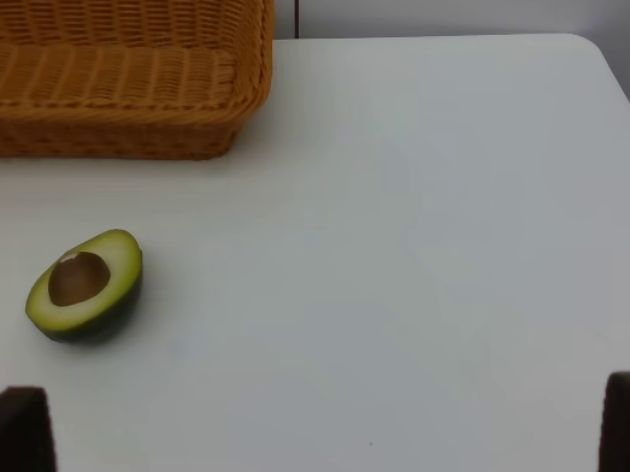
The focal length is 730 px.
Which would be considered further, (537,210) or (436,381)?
(537,210)

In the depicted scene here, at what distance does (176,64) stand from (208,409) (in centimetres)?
34.9

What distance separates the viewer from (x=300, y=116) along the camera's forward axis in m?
0.61

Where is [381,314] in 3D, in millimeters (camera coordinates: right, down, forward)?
(42, 51, 471)

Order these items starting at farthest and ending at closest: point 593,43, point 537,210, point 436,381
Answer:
point 593,43 > point 537,210 > point 436,381

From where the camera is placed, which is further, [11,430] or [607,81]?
[607,81]

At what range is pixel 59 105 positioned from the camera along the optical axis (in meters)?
0.50

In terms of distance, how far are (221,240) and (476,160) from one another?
21.3cm

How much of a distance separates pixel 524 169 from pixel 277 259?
21.3 cm

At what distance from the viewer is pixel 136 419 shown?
16.38 inches

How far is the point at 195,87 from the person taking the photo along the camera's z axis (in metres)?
0.63

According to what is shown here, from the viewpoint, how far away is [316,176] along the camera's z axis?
0.56 meters

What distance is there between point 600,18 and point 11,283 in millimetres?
570

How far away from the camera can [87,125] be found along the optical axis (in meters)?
0.51

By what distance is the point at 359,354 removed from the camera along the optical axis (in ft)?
1.48

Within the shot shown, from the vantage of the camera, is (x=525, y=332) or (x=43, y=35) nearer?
(x=525, y=332)

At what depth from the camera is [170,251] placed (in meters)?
0.50

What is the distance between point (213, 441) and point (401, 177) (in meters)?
0.25

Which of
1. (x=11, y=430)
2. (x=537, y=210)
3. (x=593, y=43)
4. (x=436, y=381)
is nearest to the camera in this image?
(x=11, y=430)

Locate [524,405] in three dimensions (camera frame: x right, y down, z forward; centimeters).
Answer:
(12.2, 9.9, 43.3)

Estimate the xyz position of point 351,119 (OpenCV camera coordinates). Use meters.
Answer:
(0.030, -0.096, 0.607)

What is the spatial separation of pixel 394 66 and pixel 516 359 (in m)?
0.31

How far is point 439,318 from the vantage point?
472mm
